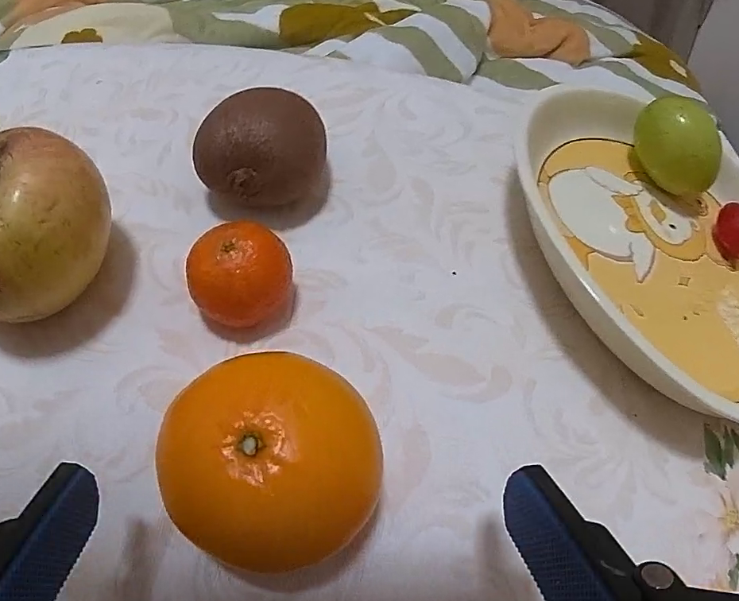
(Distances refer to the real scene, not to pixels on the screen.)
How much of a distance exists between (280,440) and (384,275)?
0.324 ft

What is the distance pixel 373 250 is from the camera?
19.5cm

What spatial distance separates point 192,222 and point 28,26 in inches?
29.63

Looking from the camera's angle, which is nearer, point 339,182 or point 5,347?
point 5,347

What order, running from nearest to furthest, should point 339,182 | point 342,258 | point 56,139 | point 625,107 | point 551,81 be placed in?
point 56,139
point 342,258
point 339,182
point 625,107
point 551,81

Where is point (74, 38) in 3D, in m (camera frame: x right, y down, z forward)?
(-0.423, -0.408, 0.559)

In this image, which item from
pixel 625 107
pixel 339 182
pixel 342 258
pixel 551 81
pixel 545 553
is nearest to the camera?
pixel 545 553

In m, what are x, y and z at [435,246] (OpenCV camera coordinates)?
(0.027, -0.022, 0.201)

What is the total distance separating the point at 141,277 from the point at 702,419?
9.56 inches

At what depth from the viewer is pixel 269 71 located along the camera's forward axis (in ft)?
0.86

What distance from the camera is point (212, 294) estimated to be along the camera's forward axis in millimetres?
150

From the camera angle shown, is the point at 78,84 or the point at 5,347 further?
the point at 78,84

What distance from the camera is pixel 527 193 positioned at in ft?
0.58

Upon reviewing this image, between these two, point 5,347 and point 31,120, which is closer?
point 5,347

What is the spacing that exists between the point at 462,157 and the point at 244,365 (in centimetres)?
16.8

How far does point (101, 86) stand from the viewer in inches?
9.68

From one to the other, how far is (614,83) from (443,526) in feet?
2.64

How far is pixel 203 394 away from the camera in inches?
4.34

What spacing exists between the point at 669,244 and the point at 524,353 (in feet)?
0.39

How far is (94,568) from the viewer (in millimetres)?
115

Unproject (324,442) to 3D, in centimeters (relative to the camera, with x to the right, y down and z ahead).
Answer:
(-1.0, 3.1, 10.5)

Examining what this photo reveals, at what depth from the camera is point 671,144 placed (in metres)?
0.21

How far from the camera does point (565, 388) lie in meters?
0.17
